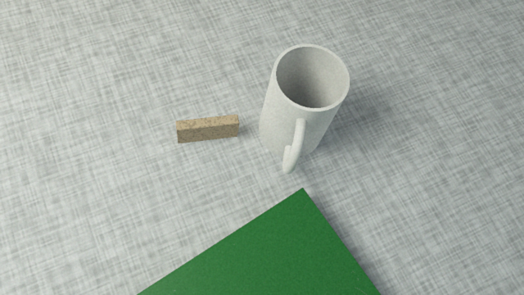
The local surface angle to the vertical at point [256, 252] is 90 deg.
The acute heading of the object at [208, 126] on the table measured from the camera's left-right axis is 11 deg.
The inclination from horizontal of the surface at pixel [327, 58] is 89 deg.
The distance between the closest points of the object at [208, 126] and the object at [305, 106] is 2.4 centimeters.
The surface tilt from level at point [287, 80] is 90 deg.
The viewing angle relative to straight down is 25 deg.
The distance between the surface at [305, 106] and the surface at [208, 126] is 11.8 centimeters.
